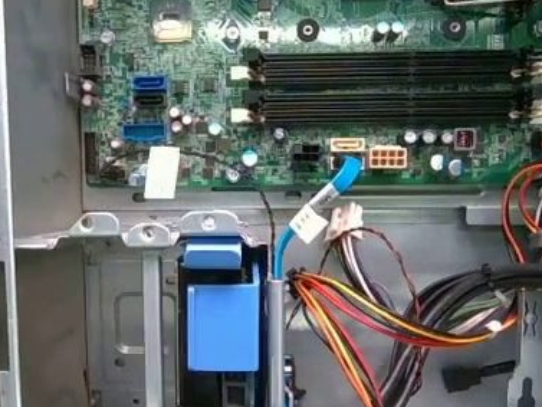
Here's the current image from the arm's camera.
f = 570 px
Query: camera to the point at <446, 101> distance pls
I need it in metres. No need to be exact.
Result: About 0.31 m from the camera.
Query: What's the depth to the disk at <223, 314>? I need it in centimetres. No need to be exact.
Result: Around 17 cm.
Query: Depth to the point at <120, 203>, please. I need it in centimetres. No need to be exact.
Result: It's roughly 31 cm from the lens.
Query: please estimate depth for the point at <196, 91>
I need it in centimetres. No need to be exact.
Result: The point at <196, 91> sits about 31 cm away.
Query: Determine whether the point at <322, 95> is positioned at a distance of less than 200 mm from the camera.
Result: no
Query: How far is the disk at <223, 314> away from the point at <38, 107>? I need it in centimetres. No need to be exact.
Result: Roughly 14 cm in a straight line.
